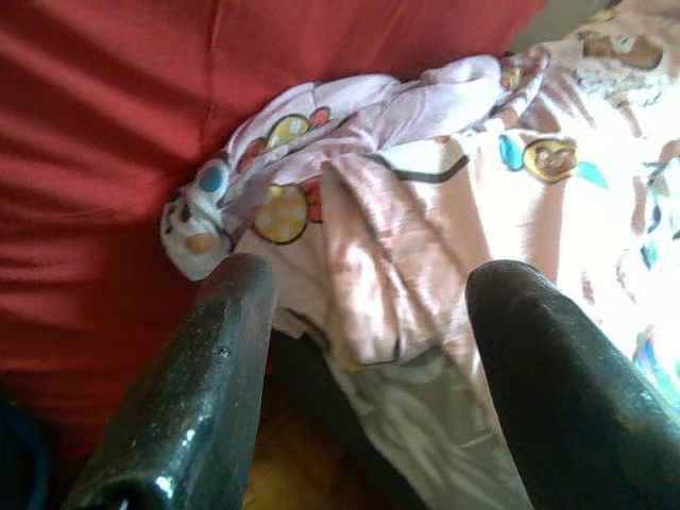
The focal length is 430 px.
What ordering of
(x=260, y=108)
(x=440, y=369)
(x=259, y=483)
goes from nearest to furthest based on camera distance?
(x=440, y=369) → (x=260, y=108) → (x=259, y=483)

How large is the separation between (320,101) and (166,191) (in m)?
0.21

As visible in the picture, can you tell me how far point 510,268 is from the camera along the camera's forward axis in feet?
0.31

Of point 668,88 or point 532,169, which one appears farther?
point 668,88

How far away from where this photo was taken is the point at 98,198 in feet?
1.32

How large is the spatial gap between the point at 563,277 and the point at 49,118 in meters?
0.46

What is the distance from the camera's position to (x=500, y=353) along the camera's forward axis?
86 mm

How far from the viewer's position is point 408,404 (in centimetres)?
47.8

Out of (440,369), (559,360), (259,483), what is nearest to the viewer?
(559,360)

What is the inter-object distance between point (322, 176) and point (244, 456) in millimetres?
395

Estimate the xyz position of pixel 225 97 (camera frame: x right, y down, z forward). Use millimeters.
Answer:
(-115, -162, 439)

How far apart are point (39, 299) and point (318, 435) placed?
0.53 meters

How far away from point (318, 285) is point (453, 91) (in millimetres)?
320

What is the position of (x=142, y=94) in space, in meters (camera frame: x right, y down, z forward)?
(-0.163, -0.135, 0.357)

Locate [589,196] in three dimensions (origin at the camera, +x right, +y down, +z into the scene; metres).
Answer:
(0.290, -0.069, 0.489)

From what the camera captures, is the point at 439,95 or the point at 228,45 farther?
the point at 439,95

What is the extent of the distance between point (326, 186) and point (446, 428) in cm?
28.4

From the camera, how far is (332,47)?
50.1 centimetres

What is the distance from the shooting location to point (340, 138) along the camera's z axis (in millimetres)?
505

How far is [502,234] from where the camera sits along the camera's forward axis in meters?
0.44

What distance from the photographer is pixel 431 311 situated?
1.341ft

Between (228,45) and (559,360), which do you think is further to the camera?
(228,45)

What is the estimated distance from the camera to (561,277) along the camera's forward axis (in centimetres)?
41.9
